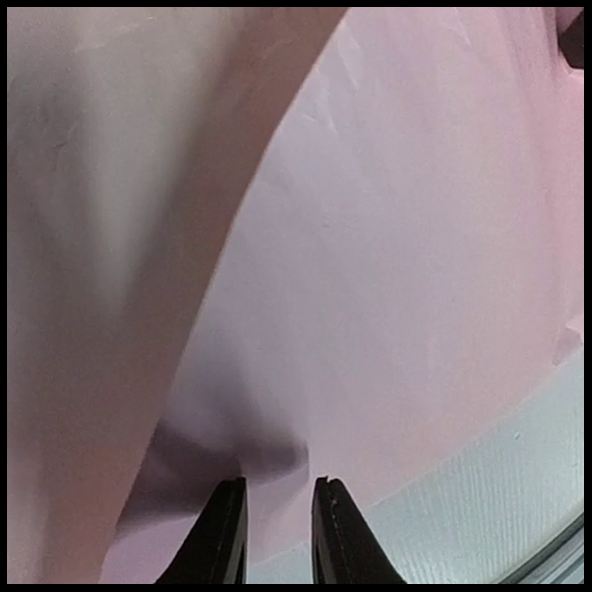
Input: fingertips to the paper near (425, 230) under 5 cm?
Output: nope
